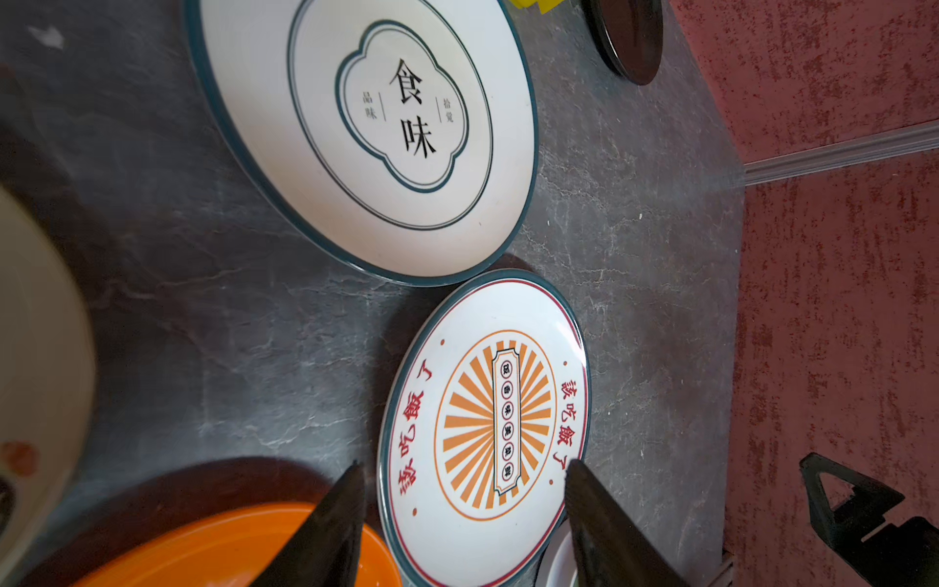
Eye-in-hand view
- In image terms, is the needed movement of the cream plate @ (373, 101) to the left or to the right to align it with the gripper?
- right
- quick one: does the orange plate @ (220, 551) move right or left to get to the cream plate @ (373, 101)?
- right
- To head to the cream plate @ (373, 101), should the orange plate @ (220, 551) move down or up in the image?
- up
